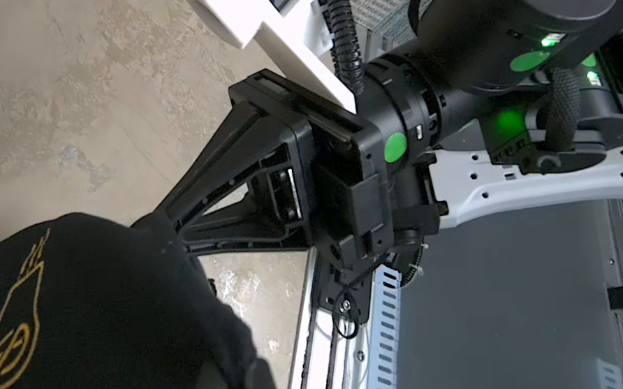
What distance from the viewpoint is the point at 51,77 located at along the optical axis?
45.7cm

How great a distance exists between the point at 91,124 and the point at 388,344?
40.1 cm

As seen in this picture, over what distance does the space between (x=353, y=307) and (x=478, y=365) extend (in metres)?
0.188

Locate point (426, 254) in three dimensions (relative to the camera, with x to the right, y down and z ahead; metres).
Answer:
(0.140, 0.066, 0.648)

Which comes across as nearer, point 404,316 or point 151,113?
point 151,113

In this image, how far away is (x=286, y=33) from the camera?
182mm

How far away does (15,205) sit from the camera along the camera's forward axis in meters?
0.410

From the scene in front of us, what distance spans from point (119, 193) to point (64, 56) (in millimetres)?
160

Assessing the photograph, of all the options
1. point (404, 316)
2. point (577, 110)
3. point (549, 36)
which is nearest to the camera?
point (549, 36)

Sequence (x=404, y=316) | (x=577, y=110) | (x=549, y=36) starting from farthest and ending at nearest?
(x=404, y=316), (x=577, y=110), (x=549, y=36)

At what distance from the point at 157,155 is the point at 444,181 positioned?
294mm

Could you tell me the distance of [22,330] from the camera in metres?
0.133

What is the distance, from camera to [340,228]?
0.750 ft

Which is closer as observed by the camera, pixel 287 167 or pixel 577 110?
pixel 287 167

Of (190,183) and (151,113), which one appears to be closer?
(190,183)

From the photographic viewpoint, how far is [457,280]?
66.0 centimetres

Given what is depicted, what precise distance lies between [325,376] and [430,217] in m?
0.192

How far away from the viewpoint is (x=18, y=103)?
1.423 ft

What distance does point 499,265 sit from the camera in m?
0.709

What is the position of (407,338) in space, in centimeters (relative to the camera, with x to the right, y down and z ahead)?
(10.3, 14.9, 59.2)

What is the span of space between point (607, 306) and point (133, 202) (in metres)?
0.707

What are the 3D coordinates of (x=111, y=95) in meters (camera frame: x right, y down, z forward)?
(-0.224, -0.103, 0.487)

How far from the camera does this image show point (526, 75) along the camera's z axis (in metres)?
0.225
